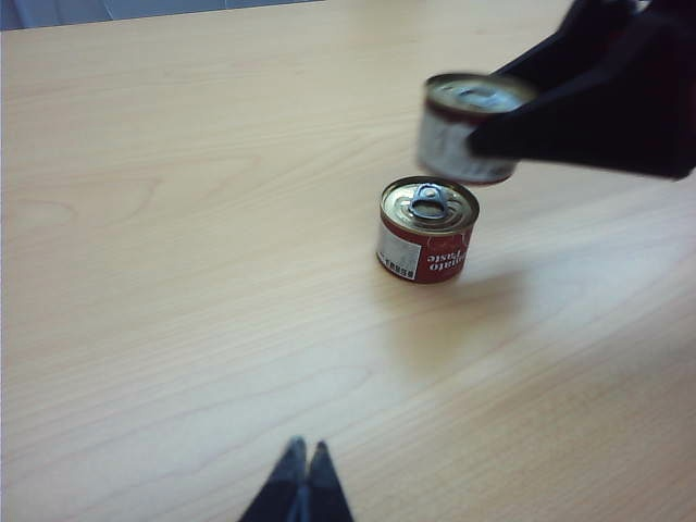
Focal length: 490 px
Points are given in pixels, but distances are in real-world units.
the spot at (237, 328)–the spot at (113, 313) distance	0.065 m
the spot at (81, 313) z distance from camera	0.255 m
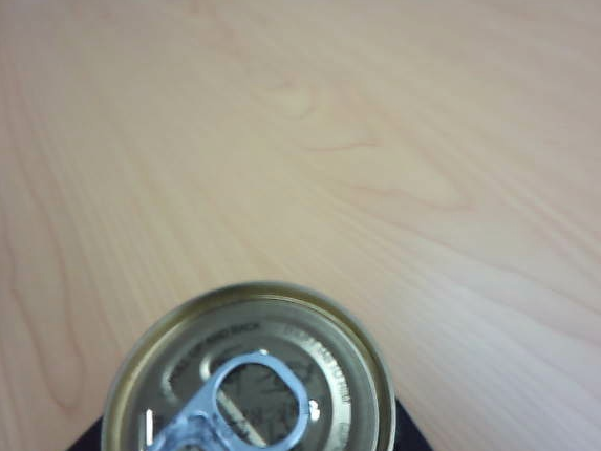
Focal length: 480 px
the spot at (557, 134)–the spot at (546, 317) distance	0.129 m
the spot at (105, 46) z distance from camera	0.445 m
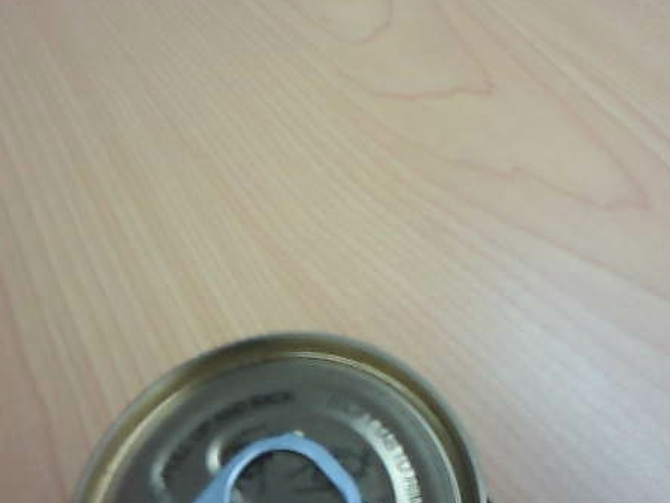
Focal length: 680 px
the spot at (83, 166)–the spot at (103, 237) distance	0.037 m
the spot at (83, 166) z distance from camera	0.250 m
